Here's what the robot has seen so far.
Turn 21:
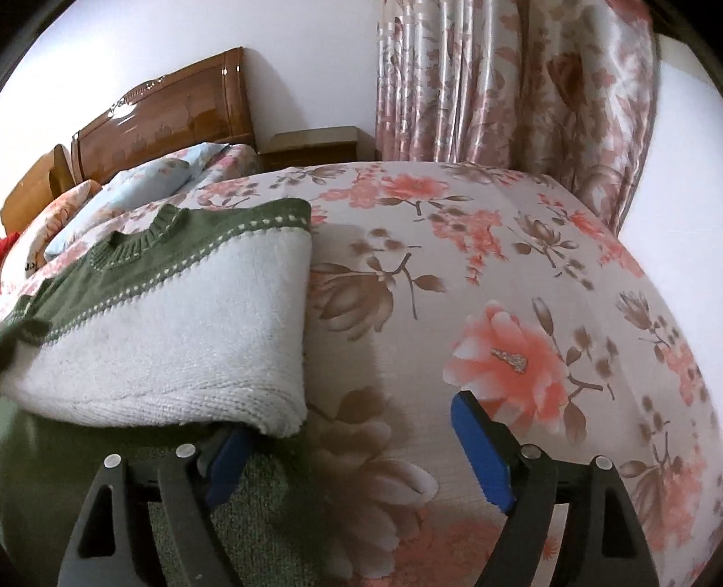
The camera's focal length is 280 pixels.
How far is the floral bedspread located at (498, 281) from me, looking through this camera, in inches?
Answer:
approximately 7.0 in
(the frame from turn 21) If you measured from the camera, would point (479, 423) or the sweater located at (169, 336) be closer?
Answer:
point (479, 423)
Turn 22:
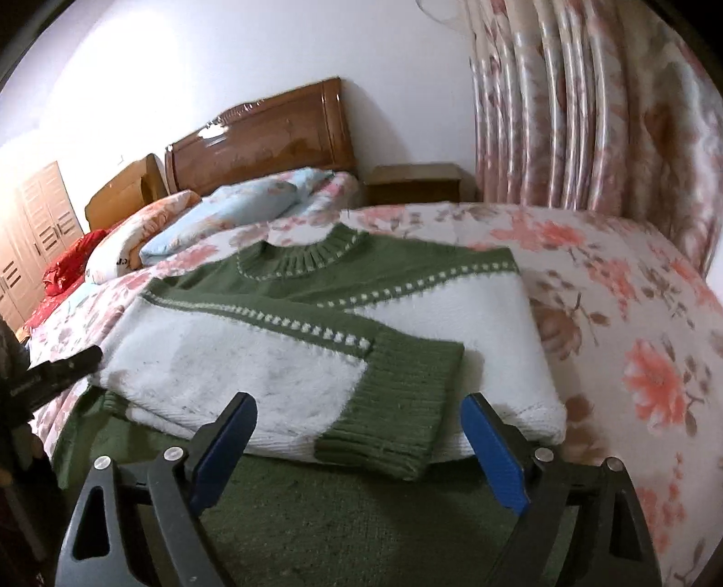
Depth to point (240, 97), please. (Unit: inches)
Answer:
approximately 56.1 in
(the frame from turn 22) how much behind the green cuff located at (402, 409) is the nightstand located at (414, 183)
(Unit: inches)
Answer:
approximately 46.0 in
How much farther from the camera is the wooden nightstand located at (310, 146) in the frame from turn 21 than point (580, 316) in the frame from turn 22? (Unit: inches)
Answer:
40.1 in
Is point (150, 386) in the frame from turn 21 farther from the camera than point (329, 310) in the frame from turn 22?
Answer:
no
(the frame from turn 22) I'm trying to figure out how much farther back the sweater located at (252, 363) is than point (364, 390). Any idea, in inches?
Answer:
approximately 1.1 in
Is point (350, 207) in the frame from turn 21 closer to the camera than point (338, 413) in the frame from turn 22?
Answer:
no
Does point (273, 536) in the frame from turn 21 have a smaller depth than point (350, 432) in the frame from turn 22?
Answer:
yes
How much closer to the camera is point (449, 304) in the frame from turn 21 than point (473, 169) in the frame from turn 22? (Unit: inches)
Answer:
50.9 in
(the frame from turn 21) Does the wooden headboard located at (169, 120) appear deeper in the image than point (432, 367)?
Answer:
yes
